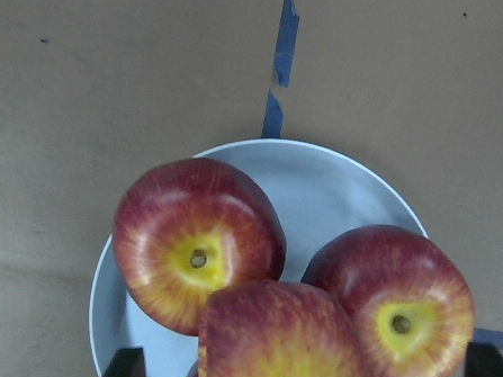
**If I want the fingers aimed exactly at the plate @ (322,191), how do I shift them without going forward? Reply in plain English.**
The offset is 1.8 cm to the right and 3.4 cm up.

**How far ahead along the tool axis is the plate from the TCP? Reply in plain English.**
I'd say 12.1 cm.

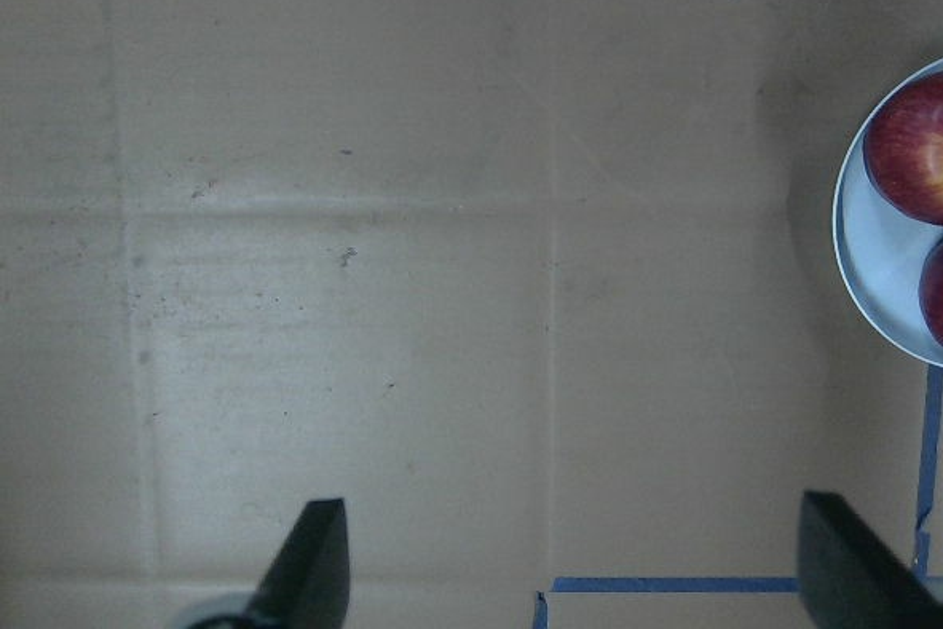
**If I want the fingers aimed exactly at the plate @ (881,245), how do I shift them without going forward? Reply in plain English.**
The offset is 19.7 cm to the right and 3.2 cm up.

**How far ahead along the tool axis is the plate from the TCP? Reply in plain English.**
I'd say 27.2 cm.

